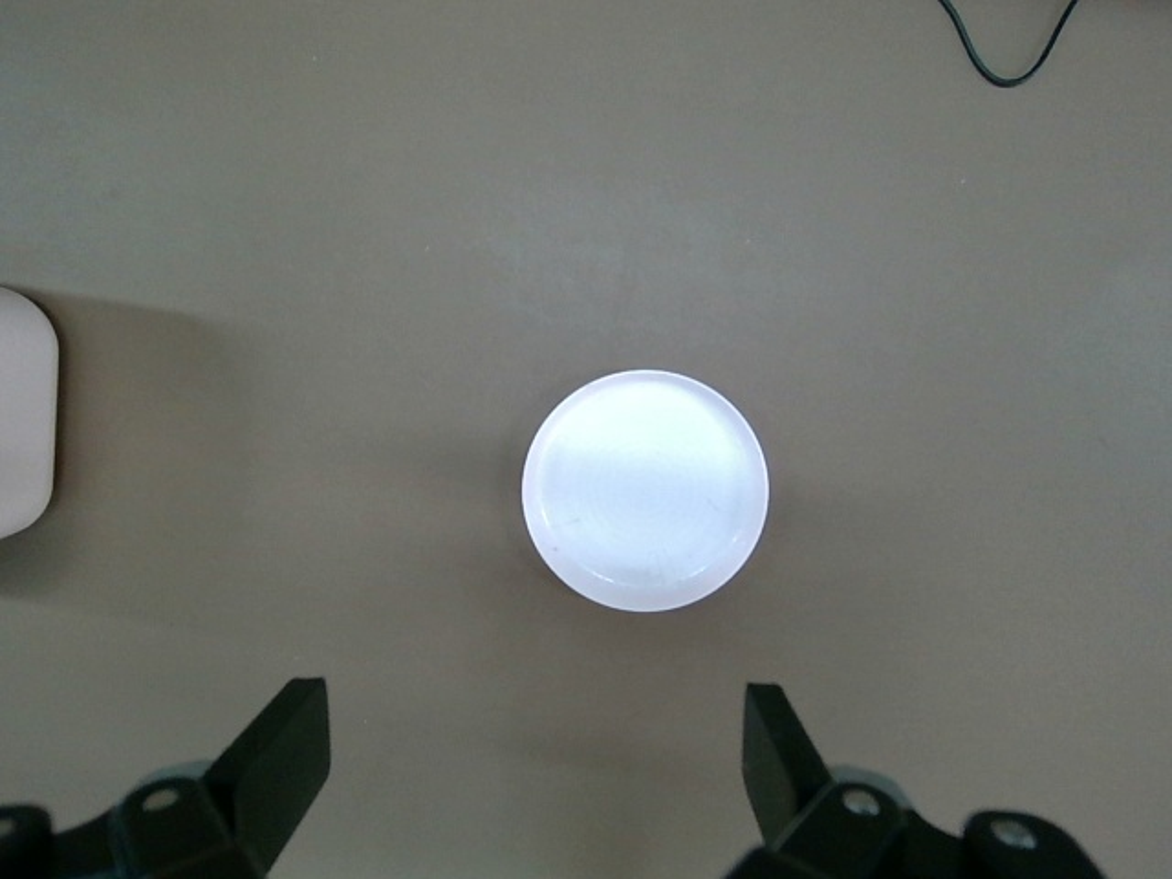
Question: Let me know whether the plate at x=645, y=484 exceeds 10cm in width. Answer yes or no.
Answer: Yes.

Question: Camera distance of the plate at x=645, y=484 in centimeters? No need to be exact.
Answer: 54cm.

